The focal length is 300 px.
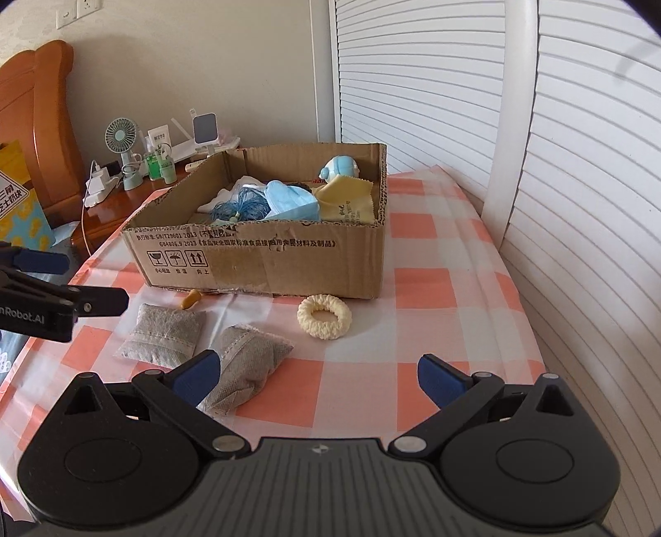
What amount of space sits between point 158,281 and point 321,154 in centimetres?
28.7

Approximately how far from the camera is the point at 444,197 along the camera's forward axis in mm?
413

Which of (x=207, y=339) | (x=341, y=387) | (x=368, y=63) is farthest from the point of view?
(x=368, y=63)

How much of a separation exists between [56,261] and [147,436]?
241mm

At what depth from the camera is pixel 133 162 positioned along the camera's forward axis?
71.4 cm

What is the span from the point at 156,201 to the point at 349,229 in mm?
236

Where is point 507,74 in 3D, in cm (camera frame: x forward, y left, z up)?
(24.9, -22.2, 24.7)

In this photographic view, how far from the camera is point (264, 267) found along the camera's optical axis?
0.26 metres

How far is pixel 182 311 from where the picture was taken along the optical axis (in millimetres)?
263

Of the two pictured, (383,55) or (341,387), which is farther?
(383,55)

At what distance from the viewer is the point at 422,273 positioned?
293 mm

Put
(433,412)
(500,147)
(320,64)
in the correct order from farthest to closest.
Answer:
1. (320,64)
2. (500,147)
3. (433,412)

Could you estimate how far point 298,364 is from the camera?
23.0 cm

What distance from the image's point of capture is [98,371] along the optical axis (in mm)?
228

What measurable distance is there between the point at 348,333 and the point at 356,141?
30.85 inches

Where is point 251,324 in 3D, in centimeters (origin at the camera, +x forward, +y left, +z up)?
(26.3, 5.9, -3.6)

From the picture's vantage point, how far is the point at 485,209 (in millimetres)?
379

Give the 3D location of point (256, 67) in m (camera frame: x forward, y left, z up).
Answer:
(0.803, 0.204, 0.696)

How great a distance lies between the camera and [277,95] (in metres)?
0.88

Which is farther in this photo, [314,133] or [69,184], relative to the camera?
[314,133]

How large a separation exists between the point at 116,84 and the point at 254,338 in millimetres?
1013

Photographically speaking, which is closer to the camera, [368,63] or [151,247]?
[151,247]
